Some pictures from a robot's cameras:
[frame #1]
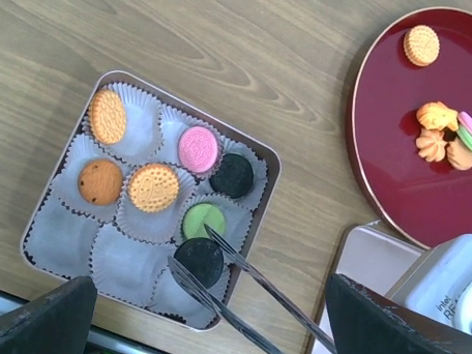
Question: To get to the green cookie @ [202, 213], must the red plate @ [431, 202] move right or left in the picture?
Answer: left

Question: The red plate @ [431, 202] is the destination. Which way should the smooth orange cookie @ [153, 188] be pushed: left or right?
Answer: right

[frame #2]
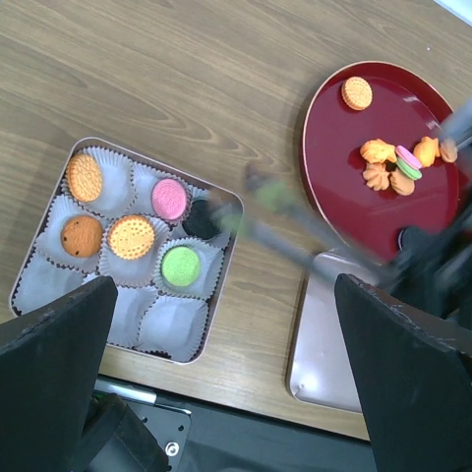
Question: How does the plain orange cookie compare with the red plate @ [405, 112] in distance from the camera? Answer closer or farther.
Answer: closer

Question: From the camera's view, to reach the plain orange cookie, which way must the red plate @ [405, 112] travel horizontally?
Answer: left

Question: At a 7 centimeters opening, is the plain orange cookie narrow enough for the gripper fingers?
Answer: yes

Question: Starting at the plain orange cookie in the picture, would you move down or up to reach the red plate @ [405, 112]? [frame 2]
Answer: up

